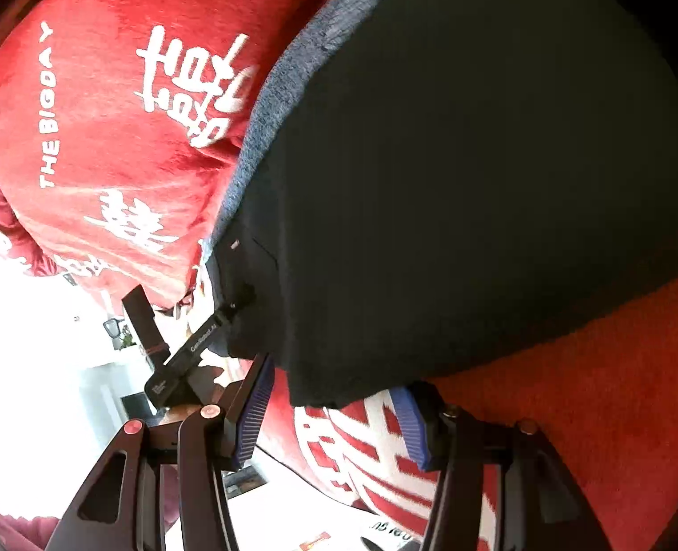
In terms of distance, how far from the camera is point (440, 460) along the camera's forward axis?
0.214 ft

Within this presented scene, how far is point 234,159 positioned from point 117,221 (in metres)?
0.261

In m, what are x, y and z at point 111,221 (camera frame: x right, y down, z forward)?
(-0.394, -0.100, 0.349)

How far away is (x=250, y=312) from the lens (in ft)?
0.978

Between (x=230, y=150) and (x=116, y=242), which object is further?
(x=116, y=242)

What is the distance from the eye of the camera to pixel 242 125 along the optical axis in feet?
0.861

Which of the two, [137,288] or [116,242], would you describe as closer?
[137,288]

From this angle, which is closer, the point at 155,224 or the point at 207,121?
the point at 207,121

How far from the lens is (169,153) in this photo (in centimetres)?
27.6

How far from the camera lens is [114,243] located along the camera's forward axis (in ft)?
1.380

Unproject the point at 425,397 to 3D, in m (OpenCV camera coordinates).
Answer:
(0.034, 0.046, 0.094)

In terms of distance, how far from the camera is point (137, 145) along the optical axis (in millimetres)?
250

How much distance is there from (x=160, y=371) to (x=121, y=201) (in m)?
0.279

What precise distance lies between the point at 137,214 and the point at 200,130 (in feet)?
0.689

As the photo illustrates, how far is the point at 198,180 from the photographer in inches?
12.44

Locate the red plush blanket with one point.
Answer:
[49, 106]

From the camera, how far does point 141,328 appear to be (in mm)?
232

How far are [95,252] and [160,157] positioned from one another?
0.384 metres
